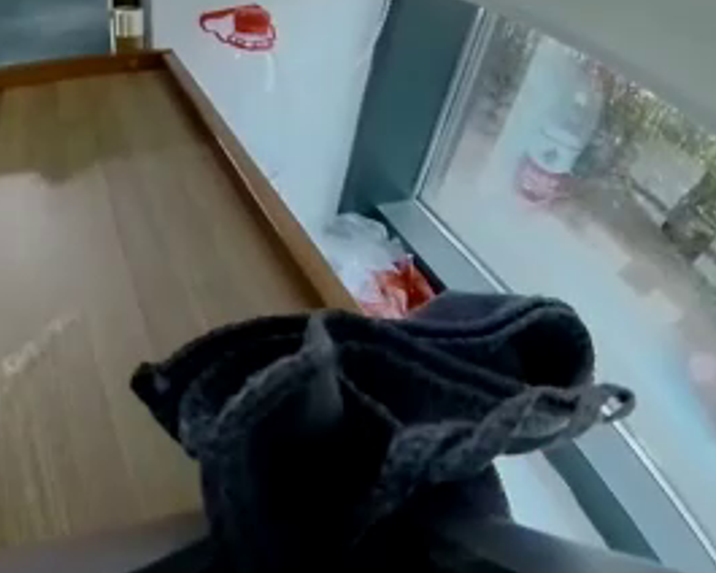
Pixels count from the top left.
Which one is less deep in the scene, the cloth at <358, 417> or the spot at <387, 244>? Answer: the cloth at <358, 417>
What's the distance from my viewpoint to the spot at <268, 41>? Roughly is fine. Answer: 32 centimeters
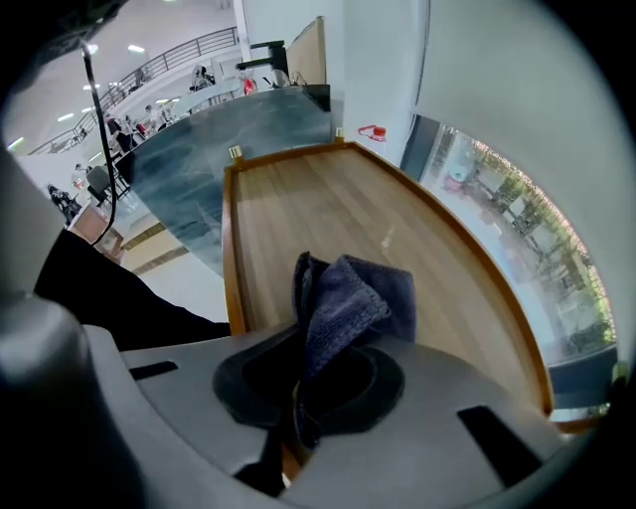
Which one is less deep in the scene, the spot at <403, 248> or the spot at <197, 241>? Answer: the spot at <403, 248>
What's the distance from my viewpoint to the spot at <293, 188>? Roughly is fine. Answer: 22 centimeters
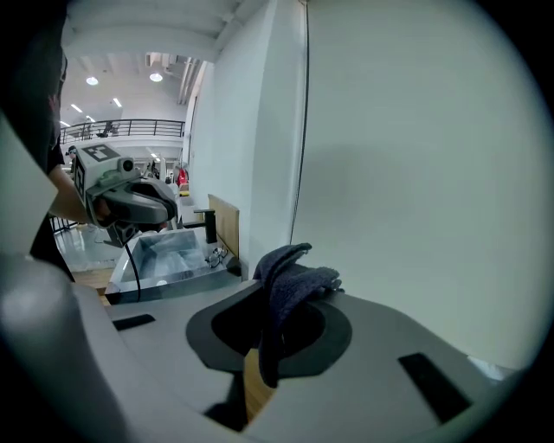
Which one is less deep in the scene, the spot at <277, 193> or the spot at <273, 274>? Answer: the spot at <273, 274>
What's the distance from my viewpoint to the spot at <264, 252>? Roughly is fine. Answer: 57 centimeters
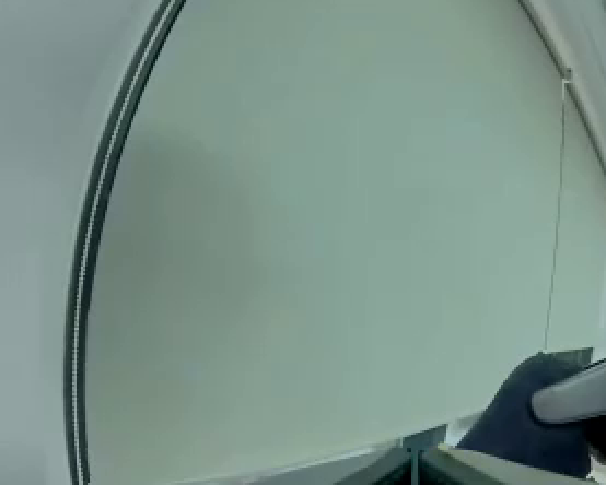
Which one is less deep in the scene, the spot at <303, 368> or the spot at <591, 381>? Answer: the spot at <591, 381>
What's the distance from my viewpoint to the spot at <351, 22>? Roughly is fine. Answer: 65 centimeters
